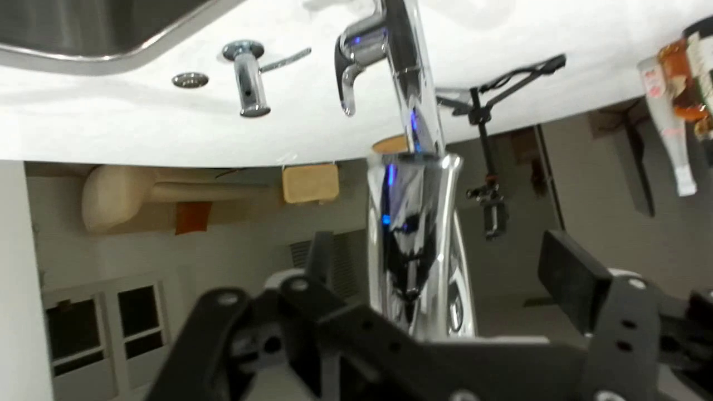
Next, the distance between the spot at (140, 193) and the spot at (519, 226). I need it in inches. 205.9 in
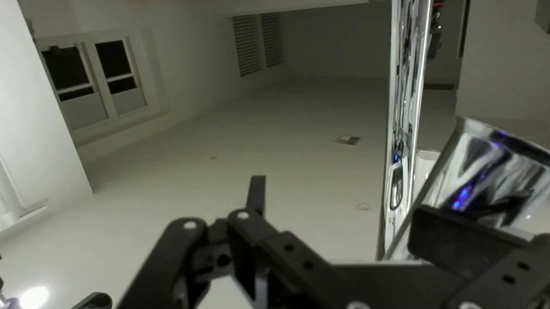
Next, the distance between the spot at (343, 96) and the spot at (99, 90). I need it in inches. 161.4 in
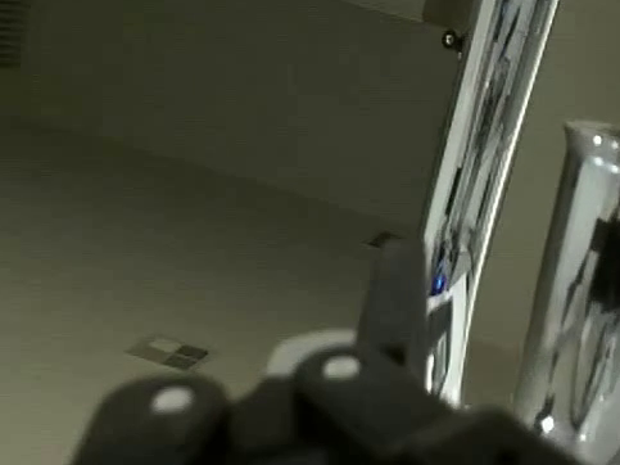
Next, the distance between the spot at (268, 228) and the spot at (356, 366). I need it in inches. 249.3 in
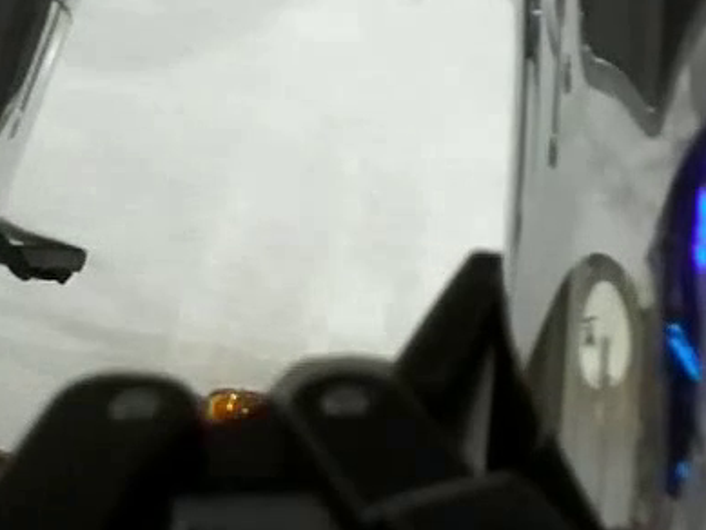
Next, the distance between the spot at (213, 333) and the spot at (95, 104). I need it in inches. 15.0 in
